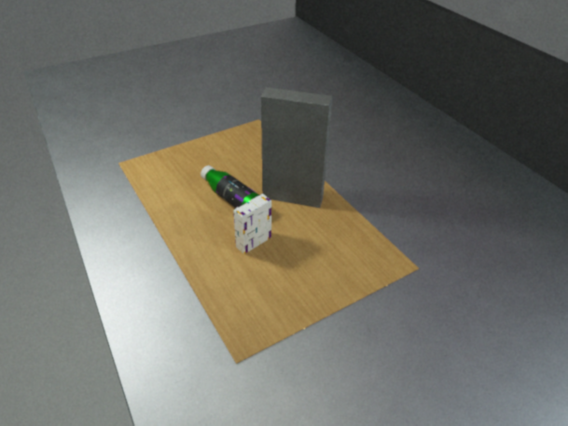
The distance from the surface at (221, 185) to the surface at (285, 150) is 14.8 cm.
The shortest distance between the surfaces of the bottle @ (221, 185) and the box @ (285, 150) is 2.1 cm.
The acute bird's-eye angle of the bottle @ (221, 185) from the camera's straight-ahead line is 46 deg.
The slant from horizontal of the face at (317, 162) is 90 deg.
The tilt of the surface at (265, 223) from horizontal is 90 deg.
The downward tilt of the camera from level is 43 deg.
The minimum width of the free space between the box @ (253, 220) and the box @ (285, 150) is 8.8 cm.
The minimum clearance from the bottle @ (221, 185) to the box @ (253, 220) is 3.8 cm.
